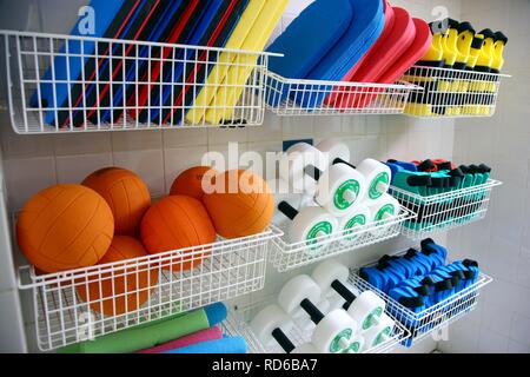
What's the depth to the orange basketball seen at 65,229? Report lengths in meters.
0.925m
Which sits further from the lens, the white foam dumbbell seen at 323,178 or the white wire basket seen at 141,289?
The white foam dumbbell
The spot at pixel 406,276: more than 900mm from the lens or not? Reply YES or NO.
YES
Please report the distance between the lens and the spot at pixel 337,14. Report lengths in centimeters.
117.4cm
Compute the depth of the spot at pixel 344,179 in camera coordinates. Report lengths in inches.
53.2in
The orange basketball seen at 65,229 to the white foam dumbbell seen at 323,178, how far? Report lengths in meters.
0.732m
